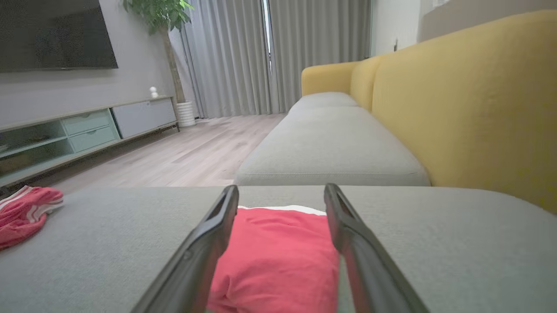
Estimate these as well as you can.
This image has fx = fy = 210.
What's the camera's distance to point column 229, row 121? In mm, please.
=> 3443 mm
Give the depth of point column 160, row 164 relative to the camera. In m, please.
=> 1.843 m
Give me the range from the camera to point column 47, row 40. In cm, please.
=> 170.2 cm
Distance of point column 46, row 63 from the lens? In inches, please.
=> 67.5 in
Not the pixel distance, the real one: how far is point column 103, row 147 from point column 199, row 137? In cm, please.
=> 96.9 cm
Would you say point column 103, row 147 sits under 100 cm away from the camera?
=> no
